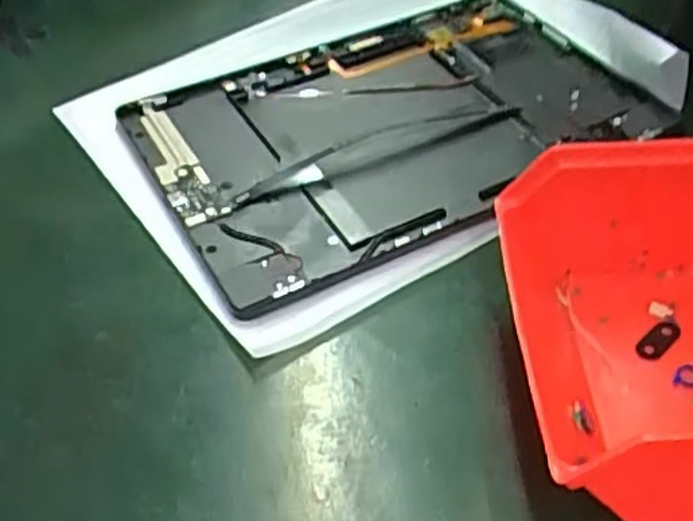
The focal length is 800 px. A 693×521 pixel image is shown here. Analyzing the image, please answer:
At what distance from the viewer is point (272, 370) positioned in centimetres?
30.0

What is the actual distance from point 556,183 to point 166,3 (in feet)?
1.037

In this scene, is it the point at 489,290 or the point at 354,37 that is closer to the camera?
the point at 489,290

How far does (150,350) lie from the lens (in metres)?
0.305

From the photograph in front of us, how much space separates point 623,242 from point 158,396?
191 mm

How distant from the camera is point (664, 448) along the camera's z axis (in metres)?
0.210

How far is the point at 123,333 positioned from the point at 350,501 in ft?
0.368

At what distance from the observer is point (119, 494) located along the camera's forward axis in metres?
0.267

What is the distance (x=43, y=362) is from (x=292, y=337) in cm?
9.8

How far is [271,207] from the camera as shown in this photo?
355 mm

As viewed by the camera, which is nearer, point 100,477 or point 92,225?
point 100,477

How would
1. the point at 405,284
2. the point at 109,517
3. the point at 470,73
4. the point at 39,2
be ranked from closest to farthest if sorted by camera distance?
the point at 109,517 → the point at 405,284 → the point at 470,73 → the point at 39,2

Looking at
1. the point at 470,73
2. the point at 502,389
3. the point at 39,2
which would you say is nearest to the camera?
the point at 502,389

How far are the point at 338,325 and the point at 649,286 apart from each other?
5.09 inches

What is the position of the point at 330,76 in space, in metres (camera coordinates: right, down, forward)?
(-0.009, -0.099, 0.427)

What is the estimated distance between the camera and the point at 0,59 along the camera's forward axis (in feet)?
1.424

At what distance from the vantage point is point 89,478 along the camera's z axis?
272mm

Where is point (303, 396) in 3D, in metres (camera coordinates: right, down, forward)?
(-0.016, 0.049, 0.290)

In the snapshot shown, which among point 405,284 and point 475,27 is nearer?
point 405,284

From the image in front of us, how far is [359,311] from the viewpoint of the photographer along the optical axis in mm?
318

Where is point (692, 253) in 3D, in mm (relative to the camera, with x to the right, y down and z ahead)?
(141, -3, 326)

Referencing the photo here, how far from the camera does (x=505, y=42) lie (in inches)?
17.70

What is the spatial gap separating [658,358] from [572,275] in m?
0.048
